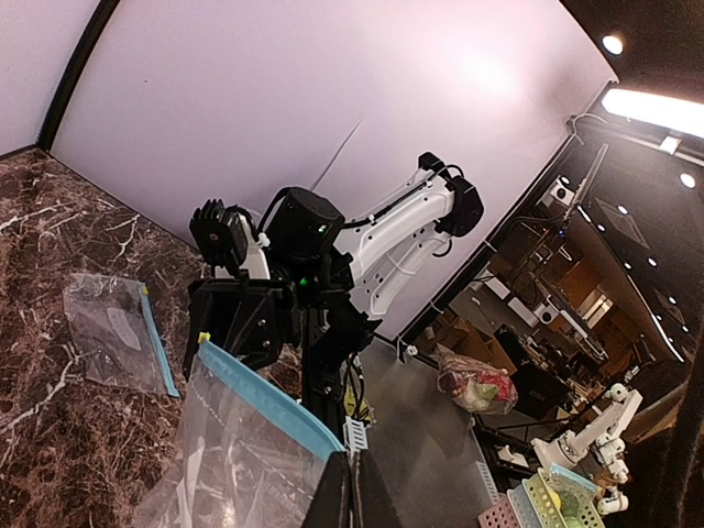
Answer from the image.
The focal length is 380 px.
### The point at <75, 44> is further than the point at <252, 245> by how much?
22.5 cm

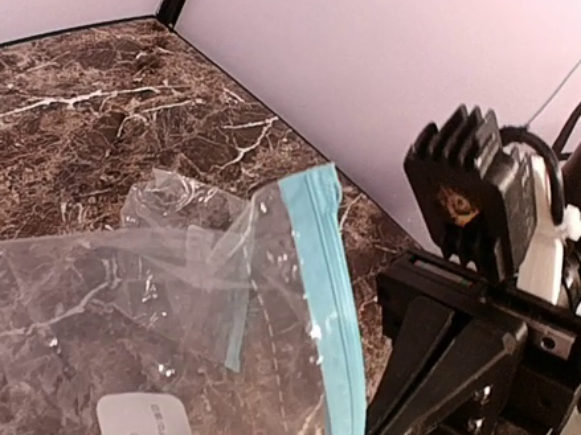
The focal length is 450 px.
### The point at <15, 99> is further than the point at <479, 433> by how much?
28.7 cm

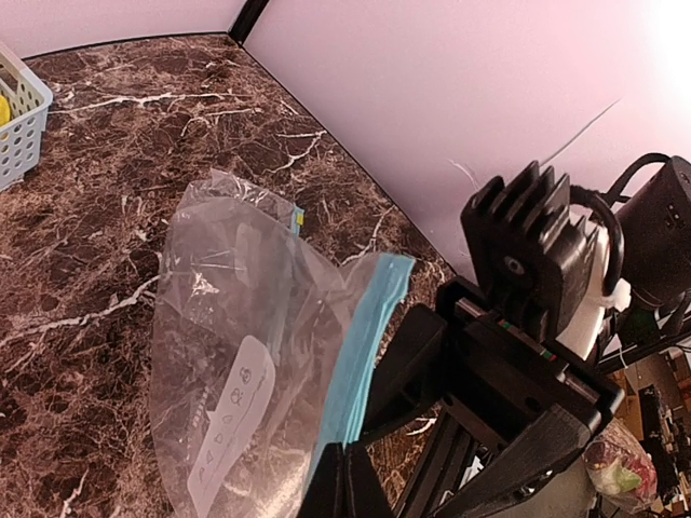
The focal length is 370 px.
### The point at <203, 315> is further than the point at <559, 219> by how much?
23.8 cm

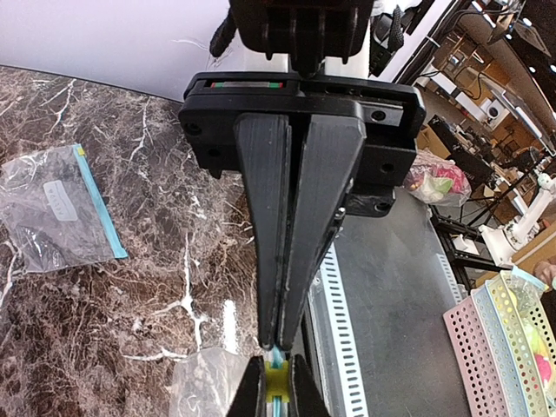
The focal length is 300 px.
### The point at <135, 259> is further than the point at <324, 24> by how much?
27.0 cm

